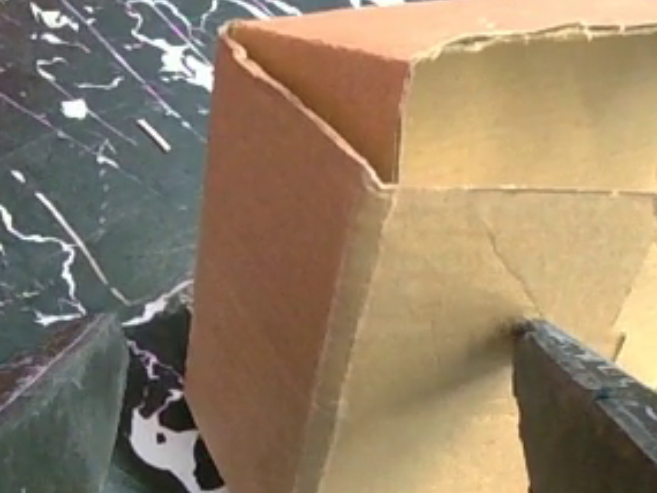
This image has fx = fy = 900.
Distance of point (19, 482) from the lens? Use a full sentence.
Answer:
Point (19, 482) is at a depth of 10.2 cm.
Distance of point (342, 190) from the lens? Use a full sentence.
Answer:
Point (342, 190) is at a depth of 13.2 cm.
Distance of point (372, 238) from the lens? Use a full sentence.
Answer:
Point (372, 238) is at a depth of 13.2 cm.
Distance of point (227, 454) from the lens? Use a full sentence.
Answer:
Point (227, 454) is at a depth of 19.1 cm.
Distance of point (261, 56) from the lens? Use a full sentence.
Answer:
Point (261, 56) is at a depth of 15.0 cm.
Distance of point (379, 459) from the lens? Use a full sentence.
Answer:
Point (379, 459) is at a depth of 16.7 cm.
